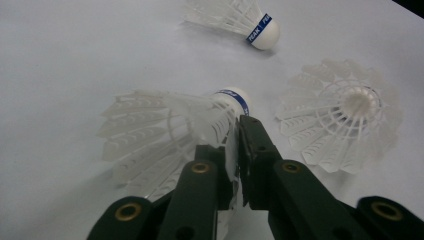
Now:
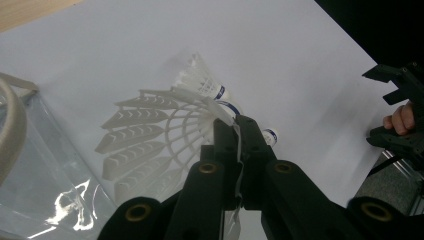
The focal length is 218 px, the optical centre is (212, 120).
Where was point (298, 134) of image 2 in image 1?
[403, 118]
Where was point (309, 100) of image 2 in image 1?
[401, 75]
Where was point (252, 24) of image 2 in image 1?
out of view
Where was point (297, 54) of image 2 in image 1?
[364, 24]
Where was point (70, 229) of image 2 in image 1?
out of view
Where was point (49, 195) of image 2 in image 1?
out of view
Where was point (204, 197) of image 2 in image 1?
on the gripper
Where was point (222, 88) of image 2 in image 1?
[267, 15]
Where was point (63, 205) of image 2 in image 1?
out of view
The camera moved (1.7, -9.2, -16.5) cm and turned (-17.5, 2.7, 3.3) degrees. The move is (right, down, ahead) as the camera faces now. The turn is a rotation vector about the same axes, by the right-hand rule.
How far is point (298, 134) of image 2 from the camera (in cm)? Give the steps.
Match in image 1: (403, 118)
Lens distortion: small
Corrected for the turn = (403, 118) rotated by (17.5, -2.7, -3.3) degrees = (393, 39)
Shift in x = 393 - 298 = 95 px
Pixels from centre = 393 - 212 = 181 px
Depth = (focal length × move right - pixels from centre × move ahead) / shift = (218 × 1.7 - 181 × (-16.5)) / 95 = (370.6 - (-2986.5)) / 95 = 3357.1 / 95 = 35.3 cm
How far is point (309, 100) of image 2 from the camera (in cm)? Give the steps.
Match in image 1: (401, 75)
Lens distortion: small
Corrected for the turn = (401, 75) rotated by (17.5, -2.7, -3.3) degrees = (401, -10)
Shift in y = -10 - 100 = -110 px
Pixels from centre = -10 - 120 = -130 px
Depth = (focal length × move down - pixels from centre × move ahead) / shift = (218 × (-9.2) - (-130) × (-16.5)) / (-110) = (-2005.6 - 2145) / (-110) = -4150.6 / (-110) = 37.7 cm
